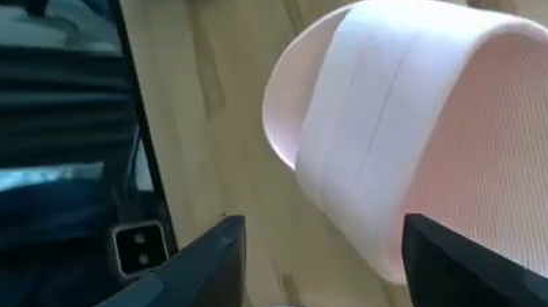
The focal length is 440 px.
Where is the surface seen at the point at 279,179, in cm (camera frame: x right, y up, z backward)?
(0.4, -1.7, -28.4)

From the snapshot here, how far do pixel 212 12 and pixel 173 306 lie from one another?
295 millimetres

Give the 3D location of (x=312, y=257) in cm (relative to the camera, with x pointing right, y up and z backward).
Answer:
(2.3, -6.3, -26.5)

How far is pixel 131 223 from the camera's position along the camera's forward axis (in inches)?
15.37

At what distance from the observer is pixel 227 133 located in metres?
0.325

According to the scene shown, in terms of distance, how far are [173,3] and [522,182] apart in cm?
30.9

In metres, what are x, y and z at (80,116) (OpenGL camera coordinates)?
(-0.888, 0.172, -2.052)

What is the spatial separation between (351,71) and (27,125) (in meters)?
2.067

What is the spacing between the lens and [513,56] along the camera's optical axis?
0.466ft

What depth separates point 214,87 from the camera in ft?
1.097

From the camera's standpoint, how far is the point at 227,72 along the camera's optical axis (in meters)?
0.319

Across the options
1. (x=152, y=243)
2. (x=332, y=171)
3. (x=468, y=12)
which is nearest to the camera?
(x=468, y=12)

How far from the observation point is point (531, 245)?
15.4 centimetres

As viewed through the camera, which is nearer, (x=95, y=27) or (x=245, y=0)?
(x=245, y=0)

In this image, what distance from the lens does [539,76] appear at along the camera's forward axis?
144mm

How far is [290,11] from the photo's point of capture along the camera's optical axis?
0.264 meters

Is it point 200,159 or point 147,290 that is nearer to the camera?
point 147,290

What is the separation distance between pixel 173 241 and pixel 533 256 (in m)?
0.305

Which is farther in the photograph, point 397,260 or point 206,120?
point 206,120

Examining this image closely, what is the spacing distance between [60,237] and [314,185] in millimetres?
666

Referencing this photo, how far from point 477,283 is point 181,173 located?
33.4 centimetres

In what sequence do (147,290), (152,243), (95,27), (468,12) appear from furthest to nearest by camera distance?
(95,27) → (152,243) → (468,12) → (147,290)

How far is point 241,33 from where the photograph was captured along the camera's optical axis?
0.304m
